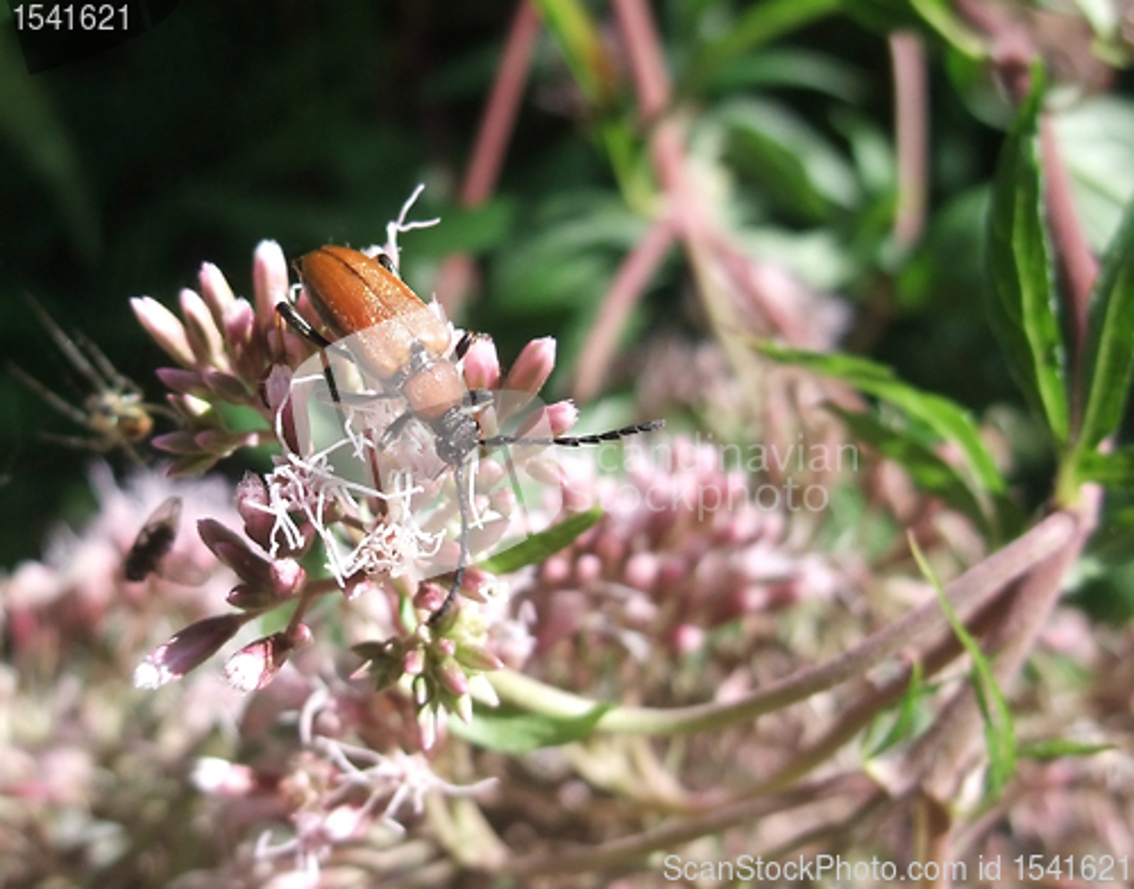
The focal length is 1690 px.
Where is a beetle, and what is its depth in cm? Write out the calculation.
Position in the image: (409, 363)
Endpoints: (318, 250), (468, 559)
Size in pixels = √((468 − 318)² + (559 − 250)²) = 343 px
Real size ≈ 2.2 cm
Depth = focal length × real size ÷ size in pixels = 1690 × 2.2 ÷ 343 = 10.8 cm
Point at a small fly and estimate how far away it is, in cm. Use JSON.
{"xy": [153, 540], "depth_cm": 11.8}
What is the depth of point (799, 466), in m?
0.160
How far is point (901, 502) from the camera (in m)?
0.159
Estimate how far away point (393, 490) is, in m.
0.107
